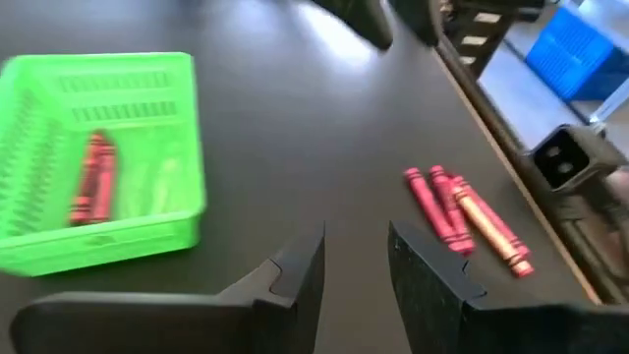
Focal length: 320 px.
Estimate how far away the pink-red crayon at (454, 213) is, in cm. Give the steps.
True size: about 7.7 cm
Edge pixels: (435, 166), (470, 253)
Apparent size = sqrt((470 - 435)^2 + (253 - 166)^2) = 94 px
Distance = focal length * true size / apparent size = 320 * 7.7 / 94 = 26.2 cm
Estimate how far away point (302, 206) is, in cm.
24.0
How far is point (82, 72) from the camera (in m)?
0.223
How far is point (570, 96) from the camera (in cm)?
208.7
